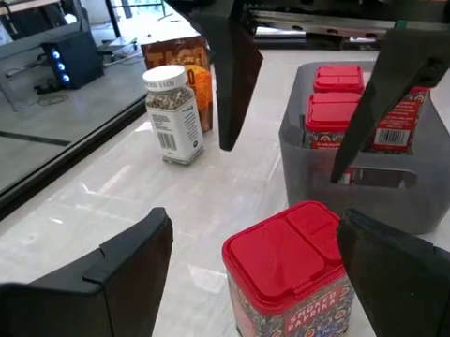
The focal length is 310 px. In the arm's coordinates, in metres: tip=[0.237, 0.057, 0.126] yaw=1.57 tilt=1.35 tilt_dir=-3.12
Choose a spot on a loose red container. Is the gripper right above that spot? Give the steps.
Loose red container: pixel (291, 262)
Going straight down, the gripper lands at: (259, 290)
Gap right in the image ≈ 0.015 m
Gap up in the image ≈ 0.012 m
Image right, in the arm's axes = (cos(yaw), sin(yaw)) = (cos(1.57), sin(1.57)) = (0.001, 1.000)
Image up, in the arm's axes = (-sin(yaw), cos(yaw)) = (-1.000, 0.001)
Move = gap right × image right + gap up × image up = 0.015 × (0.001, 1.000) + 0.012 × (-1.000, 0.001) = (-0.012, 0.015) m
Goal = tip + move = (0.237, 0.057) + (-0.012, 0.015) = (0.225, 0.072) m
Distance to move = √((-0.012)² + 0.015²) = 0.019 m
Lined up (within 0.02 m)? 0.019 < 0.02, so yes
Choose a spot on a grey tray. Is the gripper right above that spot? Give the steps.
Grey tray: pixel (434, 178)
Going straight down, the gripper lands at: (259, 290)
Gap right in the image ≈ 0.130 m
Gap up in the image ≈ 0.093 m
Image right, in the arm's axes = (cos(yaw), sin(yaw)) = (cos(1.57), sin(1.57)) = (0.001, 1.000)
Image up, in the arm's axes = (-sin(yaw), cos(yaw)) = (-1.000, 0.001)
Move = gap right × image right + gap up × image up = 0.130 × (0.001, 1.000) + 0.093 × (-1.000, 0.001) = (-0.093, 0.130) m
Goal = tip + move = (0.237, 0.057) + (-0.093, 0.130) = (0.144, 0.187) m
Distance to move = √((-0.093)² + 0.130²) = 0.160 m
Lined up (within 0.02 m)? 0.160 ≥ 0.02, so no
